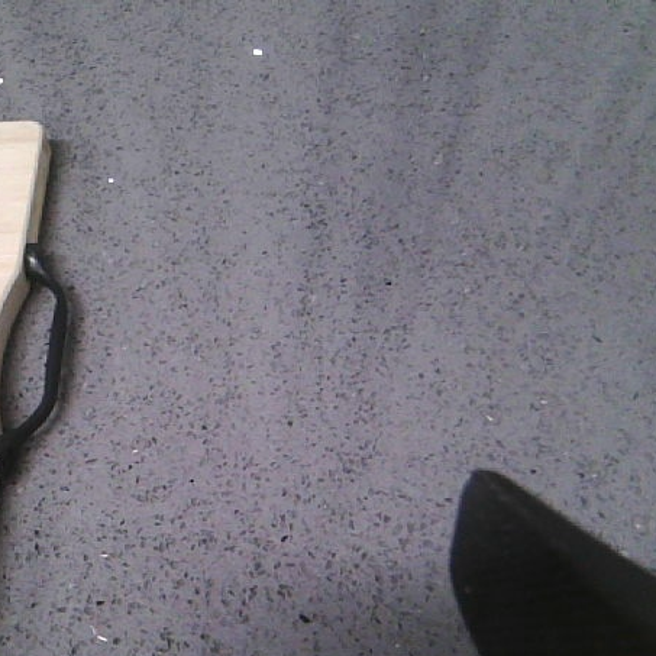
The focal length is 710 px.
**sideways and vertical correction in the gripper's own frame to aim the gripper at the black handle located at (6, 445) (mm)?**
left by 85 mm, down by 67 mm

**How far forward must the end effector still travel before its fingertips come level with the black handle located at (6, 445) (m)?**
0.145 m

